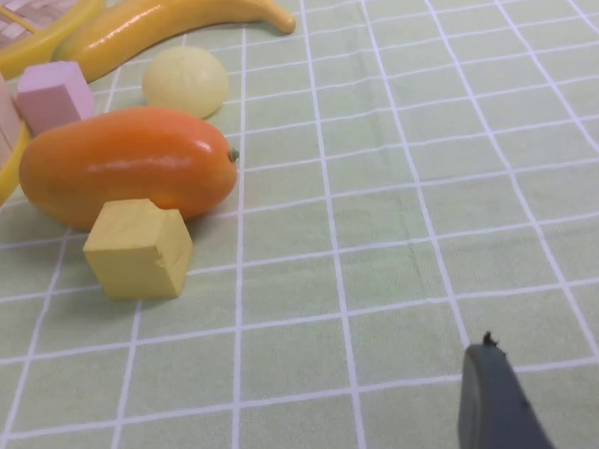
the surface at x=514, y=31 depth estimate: 42 cm.
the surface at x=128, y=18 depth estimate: 46 cm.
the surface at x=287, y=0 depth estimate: 51 cm.
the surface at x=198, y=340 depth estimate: 27 cm.
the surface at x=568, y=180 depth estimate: 31 cm.
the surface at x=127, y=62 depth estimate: 47 cm.
